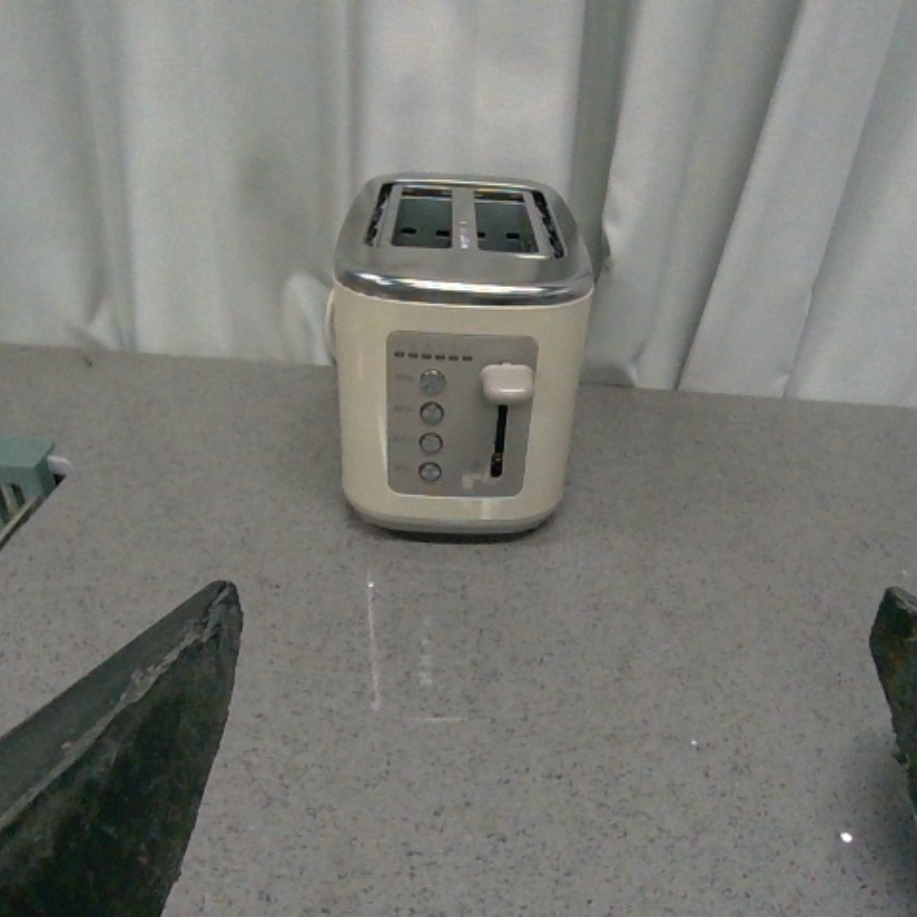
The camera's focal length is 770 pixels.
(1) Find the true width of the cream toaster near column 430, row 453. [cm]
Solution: roughly 14.5 centimeters
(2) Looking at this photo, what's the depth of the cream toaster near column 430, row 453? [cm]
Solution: roughly 46.0 centimeters
